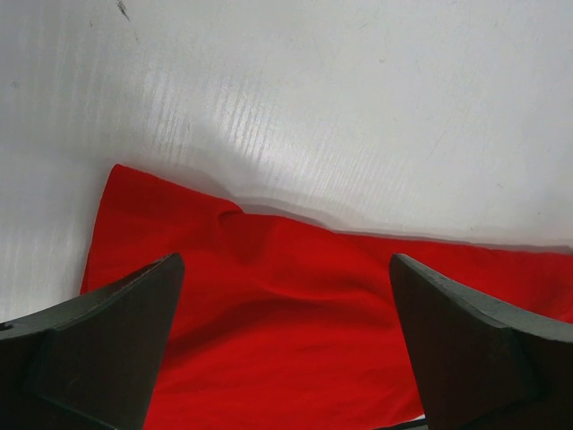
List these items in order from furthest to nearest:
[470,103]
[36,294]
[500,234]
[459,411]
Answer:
[500,234] > [470,103] > [36,294] > [459,411]

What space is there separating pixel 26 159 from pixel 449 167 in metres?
0.255

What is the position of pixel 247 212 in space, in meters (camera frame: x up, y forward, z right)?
(0.004, 0.199, -0.023)

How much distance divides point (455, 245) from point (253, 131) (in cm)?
20.1

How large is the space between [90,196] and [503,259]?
1.091 feet

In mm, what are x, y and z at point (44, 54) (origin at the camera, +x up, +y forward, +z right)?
(63, 132, -93)

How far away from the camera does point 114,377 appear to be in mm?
92

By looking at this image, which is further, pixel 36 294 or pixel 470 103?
pixel 470 103

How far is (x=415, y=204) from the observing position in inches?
10.13

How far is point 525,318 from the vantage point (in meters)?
0.081

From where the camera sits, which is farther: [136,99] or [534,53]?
[534,53]

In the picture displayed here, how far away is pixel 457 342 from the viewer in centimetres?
9.0

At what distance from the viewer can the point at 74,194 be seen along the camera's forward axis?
6.12 inches

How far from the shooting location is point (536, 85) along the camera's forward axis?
26.6 cm

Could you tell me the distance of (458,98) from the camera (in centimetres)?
23.6

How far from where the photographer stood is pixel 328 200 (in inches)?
8.66

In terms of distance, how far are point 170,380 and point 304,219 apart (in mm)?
117

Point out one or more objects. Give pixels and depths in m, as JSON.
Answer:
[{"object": "red t-shirt", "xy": [286, 313], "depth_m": 0.207}]
